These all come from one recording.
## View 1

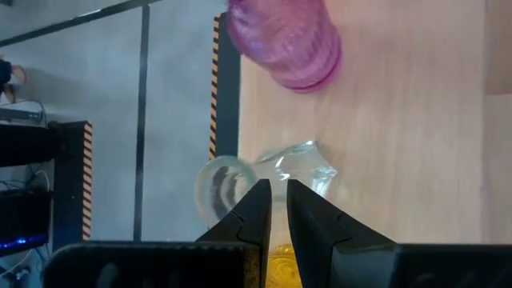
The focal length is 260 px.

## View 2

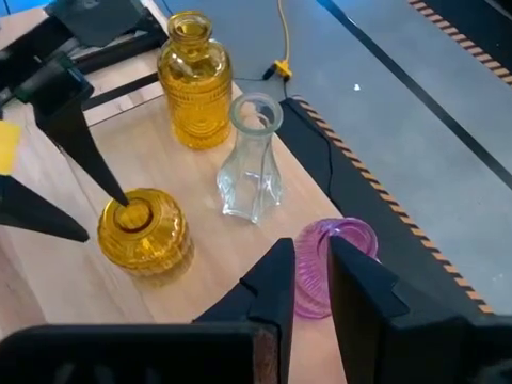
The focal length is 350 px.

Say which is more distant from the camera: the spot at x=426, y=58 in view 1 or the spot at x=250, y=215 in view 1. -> spot at x=426, y=58 in view 1
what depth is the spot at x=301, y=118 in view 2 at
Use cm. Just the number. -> 161
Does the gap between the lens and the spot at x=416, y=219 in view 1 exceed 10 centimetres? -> Yes
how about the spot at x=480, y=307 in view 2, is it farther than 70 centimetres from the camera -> Yes
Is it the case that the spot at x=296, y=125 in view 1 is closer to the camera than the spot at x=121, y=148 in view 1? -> Yes
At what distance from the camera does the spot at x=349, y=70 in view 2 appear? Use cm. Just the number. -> 180
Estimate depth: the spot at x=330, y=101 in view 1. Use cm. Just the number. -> 22
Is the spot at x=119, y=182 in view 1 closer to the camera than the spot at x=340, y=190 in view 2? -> No
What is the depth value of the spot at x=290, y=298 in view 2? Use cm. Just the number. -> 7
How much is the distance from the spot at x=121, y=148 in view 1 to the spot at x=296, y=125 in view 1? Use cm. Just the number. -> 187
